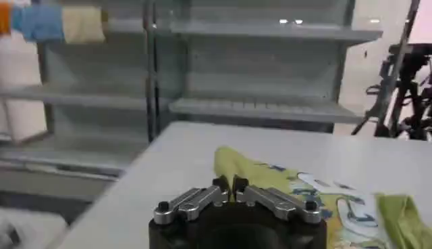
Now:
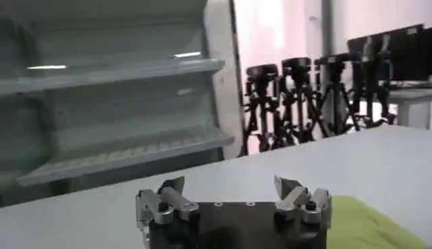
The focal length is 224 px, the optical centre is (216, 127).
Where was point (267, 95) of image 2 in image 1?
[414, 80]
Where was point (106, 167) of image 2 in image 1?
[234, 114]
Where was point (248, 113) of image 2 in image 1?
[374, 96]
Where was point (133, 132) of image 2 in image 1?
[251, 88]
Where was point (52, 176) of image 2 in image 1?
[191, 110]
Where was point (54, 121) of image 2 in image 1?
[190, 63]
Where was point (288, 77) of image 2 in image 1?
out of view
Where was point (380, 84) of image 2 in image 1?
out of view
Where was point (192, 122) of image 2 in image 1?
[309, 92]
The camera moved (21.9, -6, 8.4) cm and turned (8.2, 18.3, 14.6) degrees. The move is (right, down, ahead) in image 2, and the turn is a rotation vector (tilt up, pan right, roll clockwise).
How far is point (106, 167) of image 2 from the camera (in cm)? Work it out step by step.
Same point in image 1: (234, 114)
Lens distortion: small
Without the rotation = (234, 114) rotated by (-8.2, -18.3, -14.6) degrees = (162, 151)
Disparity in x = 162 - 106 = 56 px
Pixels from centre = 162 - 216 = -54 px
Depth = (focal length * move right - pixels from centre * move ahead) / disparity = (224 * 21.9 - (-54) * 8.4) / 56 = (4905.6 - (-453.6)) / 56 = 5359.2 / 56 = 95.7 cm
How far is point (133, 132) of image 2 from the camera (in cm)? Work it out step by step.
Same point in image 1: (251, 88)
Lens distortion: small
Without the rotation = (251, 88) rotated by (-8.2, -18.3, -14.6) degrees = (173, 122)
Disparity in x = 173 - 133 = 40 px
Pixels from centre = 173 - 216 = -43 px
Depth = (focal length * move right - pixels from centre * move ahead) / disparity = (224 * 21.9 - (-43) * 8.4) / 40 = (4905.6 - (-361.2)) / 40 = 5266.8 / 40 = 131.7 cm
